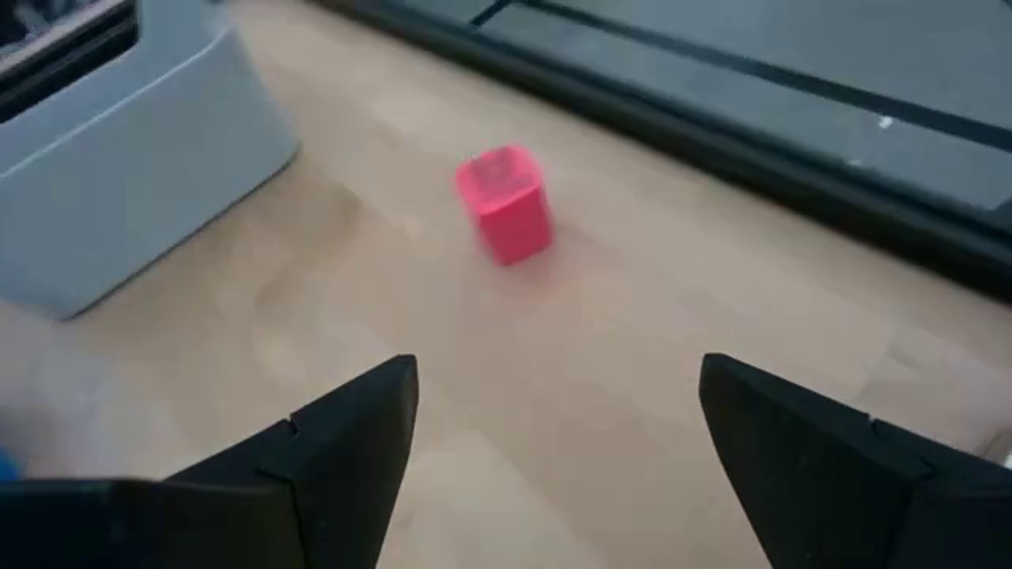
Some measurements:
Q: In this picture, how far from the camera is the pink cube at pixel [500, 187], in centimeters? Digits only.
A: 22.0
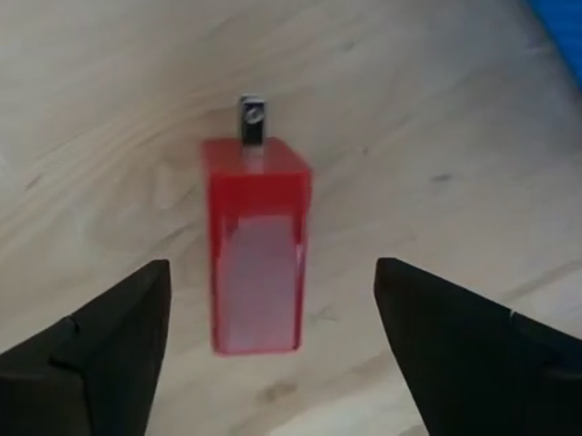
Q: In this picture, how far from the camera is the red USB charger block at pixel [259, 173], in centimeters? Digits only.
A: 10.4
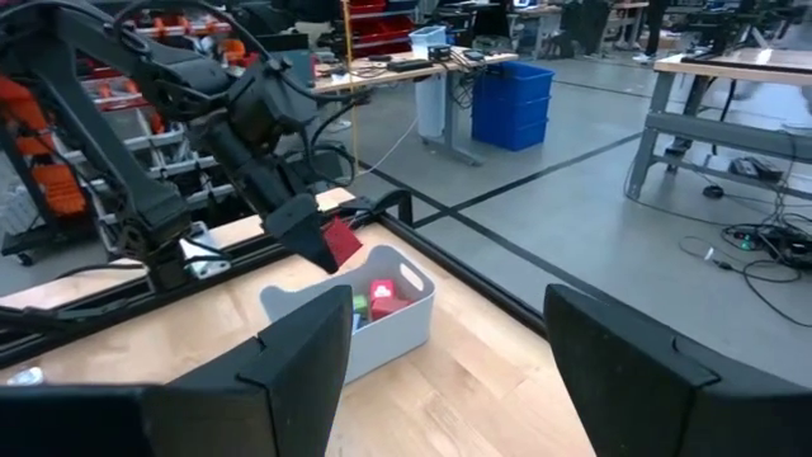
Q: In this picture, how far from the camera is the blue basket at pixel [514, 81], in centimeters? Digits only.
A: 312.2
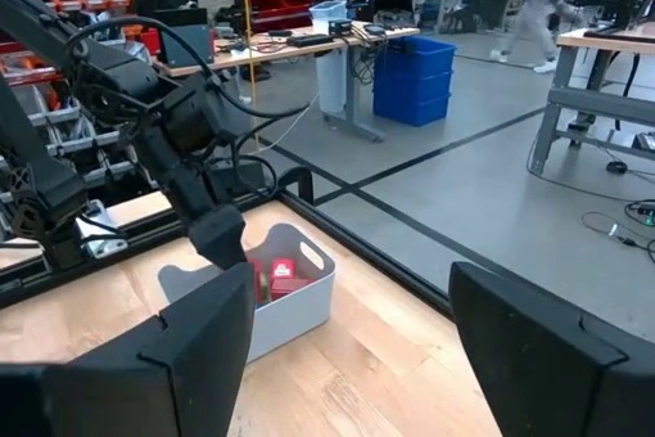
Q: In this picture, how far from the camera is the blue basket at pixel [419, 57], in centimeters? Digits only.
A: 311.3
